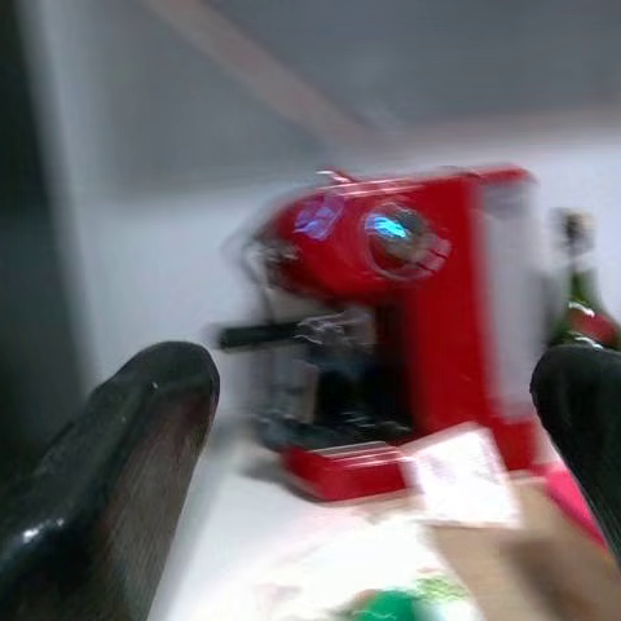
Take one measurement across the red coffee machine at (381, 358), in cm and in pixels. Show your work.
Actual span ≈ 26.6 cm
Endpoints: (376, 179), (386, 492)
Span in pixels = √((386 − 376)² + (492 − 179)²) = 313 px
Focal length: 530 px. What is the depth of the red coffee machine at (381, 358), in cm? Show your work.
Depth = focal length × actual span / span in pixels = 530 × 26.6 / 313 = 45.0 cm
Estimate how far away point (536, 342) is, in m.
0.495
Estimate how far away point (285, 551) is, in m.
0.367
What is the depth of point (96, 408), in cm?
6.9
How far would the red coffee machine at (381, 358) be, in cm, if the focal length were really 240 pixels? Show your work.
Depth = focal length × actual span / span in pixels = 240 × 26.6 / 313 = 20.4 cm
